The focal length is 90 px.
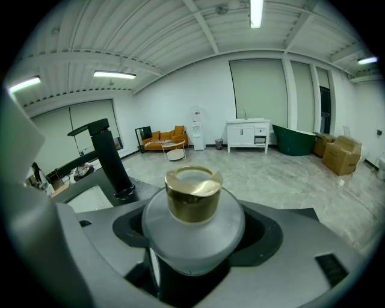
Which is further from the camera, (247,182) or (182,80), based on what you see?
(182,80)

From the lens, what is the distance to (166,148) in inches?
115.55

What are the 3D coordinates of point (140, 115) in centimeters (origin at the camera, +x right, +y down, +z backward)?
(-251.8, -186.5, -369.8)

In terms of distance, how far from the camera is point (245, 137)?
78.04 inches

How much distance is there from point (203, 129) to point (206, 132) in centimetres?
12.5

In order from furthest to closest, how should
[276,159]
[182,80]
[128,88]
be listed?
[128,88] > [182,80] > [276,159]

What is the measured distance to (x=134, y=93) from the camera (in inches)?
127.91

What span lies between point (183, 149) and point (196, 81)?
2.178 metres

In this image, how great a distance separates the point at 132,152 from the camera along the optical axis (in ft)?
12.304

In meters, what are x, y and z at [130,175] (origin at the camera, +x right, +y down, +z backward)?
(-1.552, 0.496, -1.913)

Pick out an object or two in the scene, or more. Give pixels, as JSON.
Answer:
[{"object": "bottle", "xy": [193, 224]}, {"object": "short gold cap", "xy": [193, 192]}]

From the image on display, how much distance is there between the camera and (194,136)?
106.35 inches

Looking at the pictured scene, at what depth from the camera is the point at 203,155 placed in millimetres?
2381

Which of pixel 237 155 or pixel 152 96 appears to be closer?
pixel 237 155

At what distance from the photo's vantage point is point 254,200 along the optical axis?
0.885m

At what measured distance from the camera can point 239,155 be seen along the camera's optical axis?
2.069 m

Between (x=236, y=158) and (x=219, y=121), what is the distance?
1254 mm

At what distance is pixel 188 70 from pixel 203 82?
2.301ft
